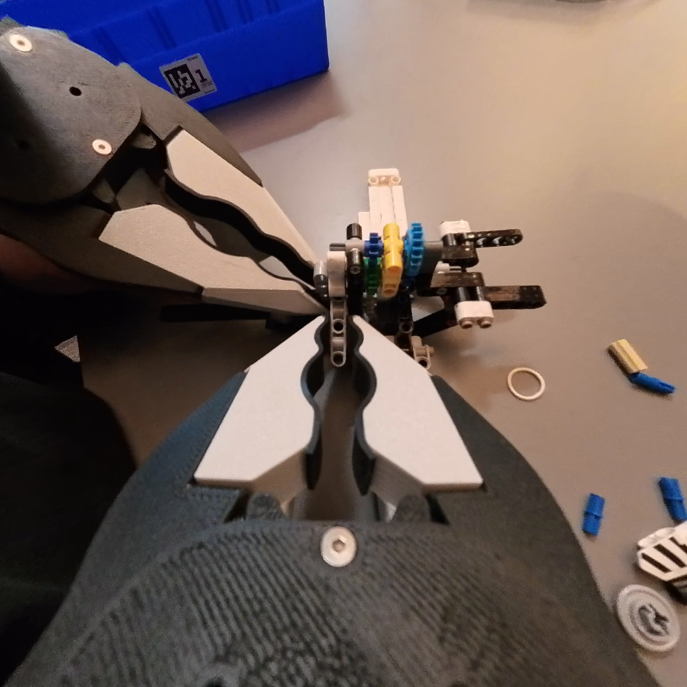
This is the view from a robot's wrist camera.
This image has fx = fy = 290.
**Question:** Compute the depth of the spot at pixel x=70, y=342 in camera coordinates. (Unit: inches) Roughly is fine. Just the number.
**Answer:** 9

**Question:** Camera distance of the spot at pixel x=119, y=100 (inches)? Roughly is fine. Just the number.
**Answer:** 5

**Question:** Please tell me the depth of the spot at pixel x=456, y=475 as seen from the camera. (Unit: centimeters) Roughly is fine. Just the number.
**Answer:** 7

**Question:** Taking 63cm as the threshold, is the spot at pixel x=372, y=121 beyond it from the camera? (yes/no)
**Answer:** No.

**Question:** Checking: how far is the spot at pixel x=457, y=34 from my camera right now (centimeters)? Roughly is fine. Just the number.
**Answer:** 29

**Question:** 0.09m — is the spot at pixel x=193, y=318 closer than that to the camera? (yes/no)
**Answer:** No.

